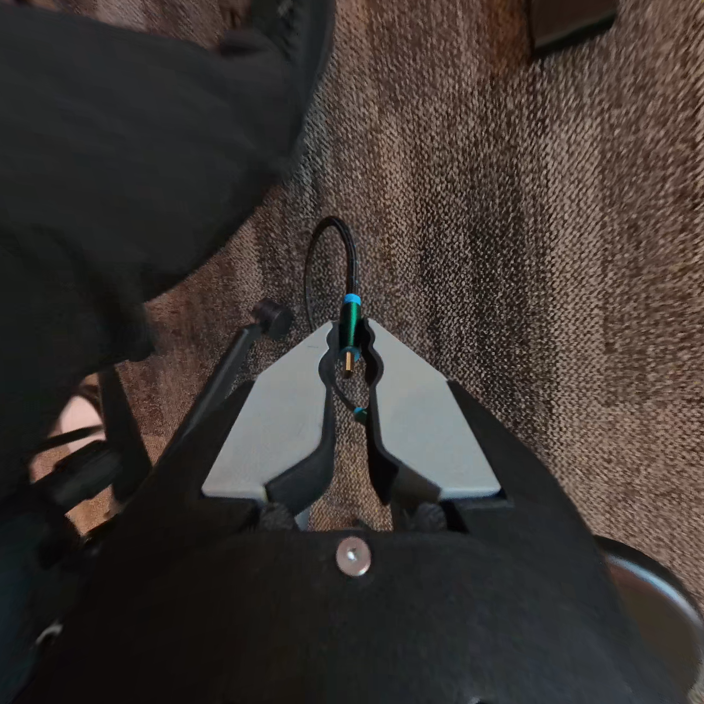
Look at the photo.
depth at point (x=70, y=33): 146 millimetres
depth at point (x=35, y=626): 244 millimetres
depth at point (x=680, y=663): 340 millimetres
